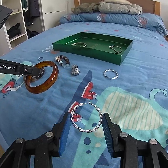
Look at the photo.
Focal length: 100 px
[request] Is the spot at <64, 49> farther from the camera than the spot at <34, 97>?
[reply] Yes
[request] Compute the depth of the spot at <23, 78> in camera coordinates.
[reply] 30.2 centimetres
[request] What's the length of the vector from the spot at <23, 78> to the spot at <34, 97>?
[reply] 11.8 centimetres
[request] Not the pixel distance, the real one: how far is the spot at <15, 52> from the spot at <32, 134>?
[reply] 61.3 centimetres
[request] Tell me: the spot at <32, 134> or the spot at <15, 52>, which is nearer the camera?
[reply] The spot at <32, 134>
